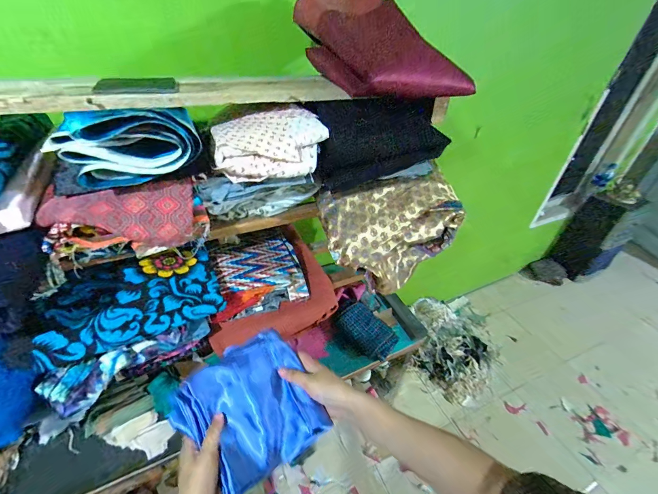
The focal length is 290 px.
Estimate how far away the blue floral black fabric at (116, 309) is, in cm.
50.1
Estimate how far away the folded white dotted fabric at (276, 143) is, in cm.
48.3
